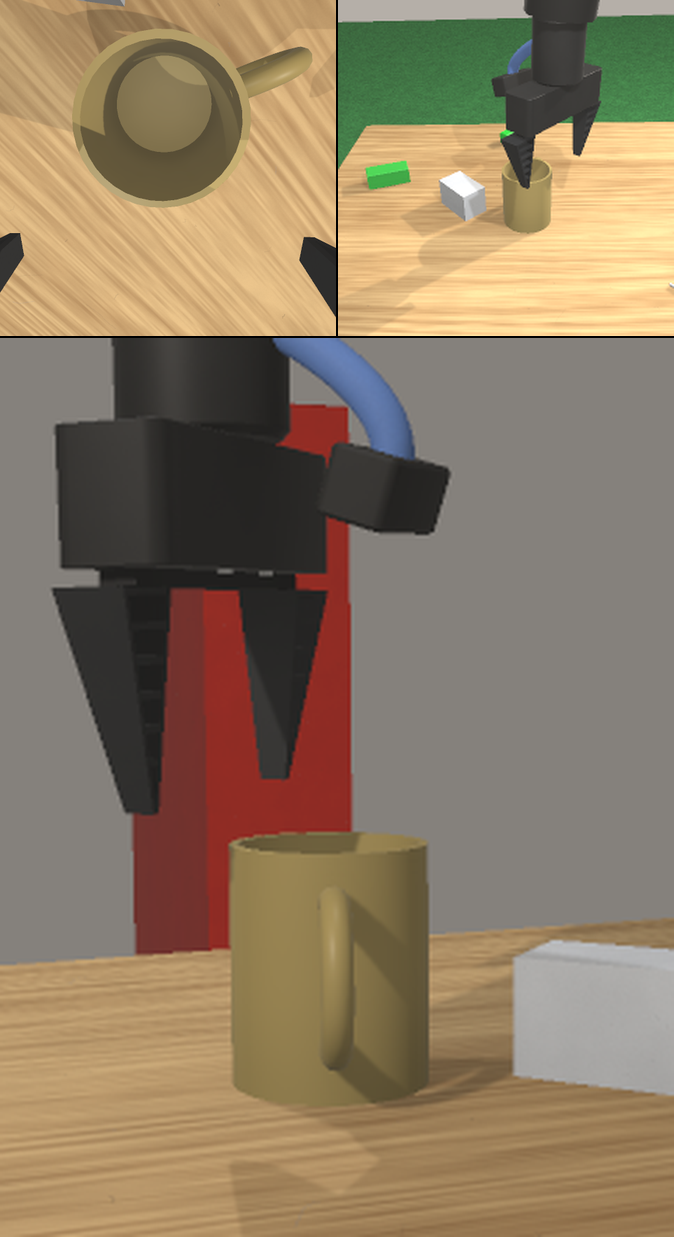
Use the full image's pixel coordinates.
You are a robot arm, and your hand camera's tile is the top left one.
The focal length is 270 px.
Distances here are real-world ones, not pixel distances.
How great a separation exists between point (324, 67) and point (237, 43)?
0.06 metres

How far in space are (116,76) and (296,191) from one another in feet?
0.48

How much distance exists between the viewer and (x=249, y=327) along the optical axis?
23.7 cm

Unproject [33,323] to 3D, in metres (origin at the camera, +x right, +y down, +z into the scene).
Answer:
(-0.121, 0.139, 0.239)

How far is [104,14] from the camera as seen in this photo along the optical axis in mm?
162

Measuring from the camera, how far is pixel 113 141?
146mm

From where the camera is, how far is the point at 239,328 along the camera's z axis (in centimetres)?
23.7

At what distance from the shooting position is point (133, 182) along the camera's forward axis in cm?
12.3

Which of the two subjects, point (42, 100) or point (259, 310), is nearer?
point (42, 100)

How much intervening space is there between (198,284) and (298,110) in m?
0.15

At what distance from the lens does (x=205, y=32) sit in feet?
0.54

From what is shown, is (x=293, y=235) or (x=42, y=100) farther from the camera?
(x=293, y=235)

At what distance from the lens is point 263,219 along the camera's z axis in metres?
0.20

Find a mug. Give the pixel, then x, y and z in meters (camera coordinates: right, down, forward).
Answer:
(170,114), at (0.001, -0.034, 0.176)

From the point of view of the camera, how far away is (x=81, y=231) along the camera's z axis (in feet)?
0.69

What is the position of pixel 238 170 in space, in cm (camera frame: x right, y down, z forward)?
(4.8, 0.2, 19.3)

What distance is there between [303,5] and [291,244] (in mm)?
158
